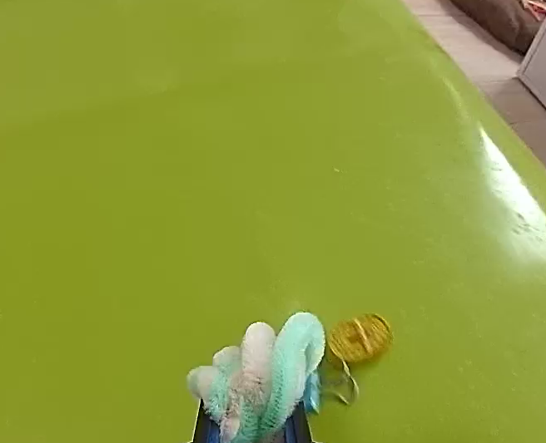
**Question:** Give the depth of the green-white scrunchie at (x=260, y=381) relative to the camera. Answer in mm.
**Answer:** 104 mm

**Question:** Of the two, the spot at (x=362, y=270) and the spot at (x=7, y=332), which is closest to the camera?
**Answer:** the spot at (x=7, y=332)

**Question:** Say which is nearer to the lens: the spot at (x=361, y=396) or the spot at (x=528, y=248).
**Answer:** the spot at (x=361, y=396)

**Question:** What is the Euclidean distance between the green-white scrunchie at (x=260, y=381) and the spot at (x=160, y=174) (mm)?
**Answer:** 194 mm

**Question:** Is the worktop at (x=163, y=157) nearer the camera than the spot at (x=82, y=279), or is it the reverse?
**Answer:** the spot at (x=82, y=279)

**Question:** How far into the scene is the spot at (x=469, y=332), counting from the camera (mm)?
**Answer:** 244 mm

